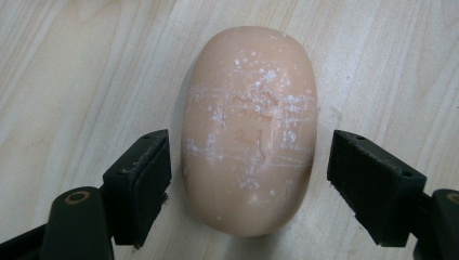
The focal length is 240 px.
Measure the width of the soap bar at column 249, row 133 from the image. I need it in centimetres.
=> 5.5
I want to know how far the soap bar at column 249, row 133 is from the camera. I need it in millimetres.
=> 91
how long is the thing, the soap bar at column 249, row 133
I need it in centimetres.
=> 8.7
